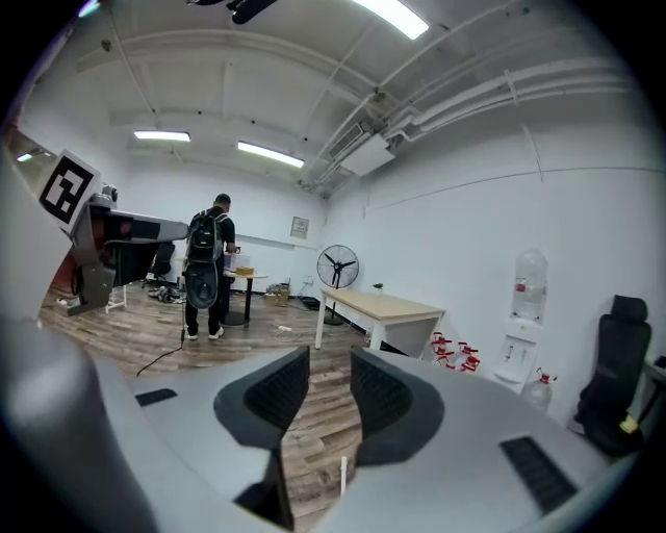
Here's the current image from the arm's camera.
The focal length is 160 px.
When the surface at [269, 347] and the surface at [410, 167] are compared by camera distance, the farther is the surface at [410, 167].
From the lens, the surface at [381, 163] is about two hundred twenty centimetres away.
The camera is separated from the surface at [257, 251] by three hundred sixty-eight centimetres.
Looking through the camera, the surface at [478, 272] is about one hundred fifteen centimetres away.
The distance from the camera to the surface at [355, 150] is two hundred five centimetres.
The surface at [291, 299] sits four hundred eleven centimetres from the camera.
